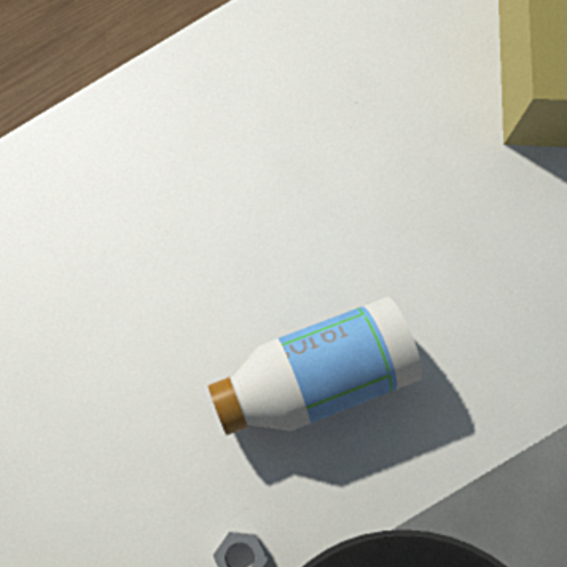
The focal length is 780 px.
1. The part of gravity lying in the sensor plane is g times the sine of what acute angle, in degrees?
15
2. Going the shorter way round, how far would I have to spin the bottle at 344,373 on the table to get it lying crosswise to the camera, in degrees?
21
